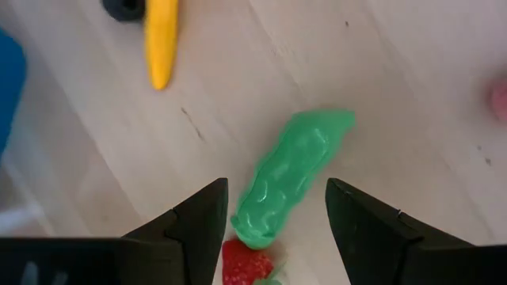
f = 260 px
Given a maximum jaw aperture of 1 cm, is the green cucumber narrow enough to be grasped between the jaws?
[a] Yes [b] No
[b]
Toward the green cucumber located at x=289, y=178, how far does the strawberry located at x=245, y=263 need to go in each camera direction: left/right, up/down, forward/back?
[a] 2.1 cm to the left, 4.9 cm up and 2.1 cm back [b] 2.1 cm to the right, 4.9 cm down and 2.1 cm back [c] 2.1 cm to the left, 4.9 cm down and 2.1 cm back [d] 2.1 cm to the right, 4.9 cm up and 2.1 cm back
[d]
